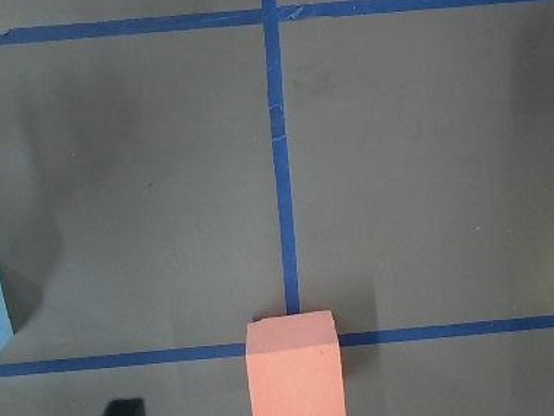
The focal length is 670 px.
(1) Between the orange cube near (295,370) and point (291,200), what's the distance? Round it. Tell me briefly.
Solution: Roughly 0.12 m.
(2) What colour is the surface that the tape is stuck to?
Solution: Grey
(3) At what distance from the camera does the orange cube near (295,370) appear? Round it. Tell me briefly.
Solution: Maybe 0.45 m.
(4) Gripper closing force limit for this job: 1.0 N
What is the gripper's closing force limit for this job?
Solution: 1.0 N
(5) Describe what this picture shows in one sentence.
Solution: A grey surface is marked off with strips of blue tape, with a salmon-orange block at the bottom centre, part of a light blue object at the left edge and a small dark shape at the bottom edge.
(6) How far is point (262,115) located from point (295,19)? Round it. Tell me briefly.
Solution: About 0.07 m apart.
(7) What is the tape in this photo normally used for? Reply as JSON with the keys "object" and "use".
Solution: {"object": "tape", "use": "sticking to surfaces to mark lines or mask off areas"}
